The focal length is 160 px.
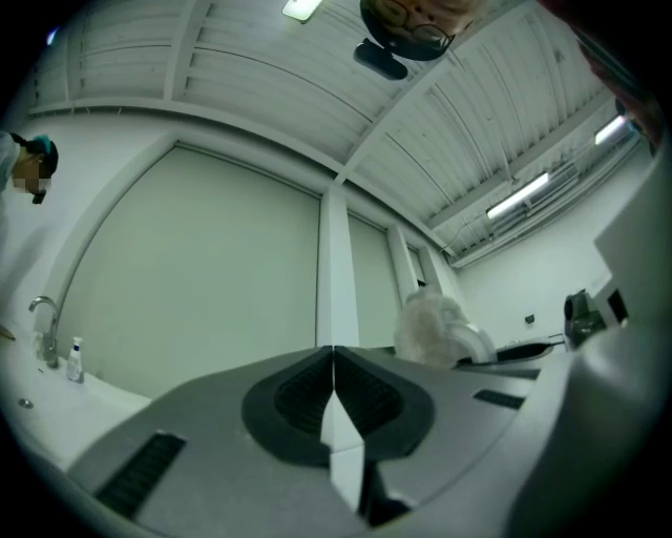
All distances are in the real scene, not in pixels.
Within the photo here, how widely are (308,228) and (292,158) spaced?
0.810 m

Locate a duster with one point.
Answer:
(431,325)

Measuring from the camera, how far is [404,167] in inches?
68.99

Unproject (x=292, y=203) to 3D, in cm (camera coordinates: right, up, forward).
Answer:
(-41.5, 63.3, 141.8)

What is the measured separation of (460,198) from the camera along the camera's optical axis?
6.932 ft

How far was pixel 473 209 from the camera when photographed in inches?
83.29

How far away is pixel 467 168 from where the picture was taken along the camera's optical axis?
1.655 meters

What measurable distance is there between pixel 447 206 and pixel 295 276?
108.41 inches

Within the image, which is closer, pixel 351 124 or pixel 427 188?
pixel 351 124

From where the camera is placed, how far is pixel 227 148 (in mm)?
1074

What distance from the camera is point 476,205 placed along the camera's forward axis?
2.010 m

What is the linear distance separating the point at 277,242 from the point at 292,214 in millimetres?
360

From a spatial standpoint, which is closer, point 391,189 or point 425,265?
point 391,189

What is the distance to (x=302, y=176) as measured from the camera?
1.475 meters

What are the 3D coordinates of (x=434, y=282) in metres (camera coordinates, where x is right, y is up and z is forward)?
(1.650, -0.211, 2.413)

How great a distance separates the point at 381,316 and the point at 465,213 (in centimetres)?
238.4

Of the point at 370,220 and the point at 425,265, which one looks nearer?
the point at 370,220

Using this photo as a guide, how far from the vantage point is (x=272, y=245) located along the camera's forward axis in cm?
110.6
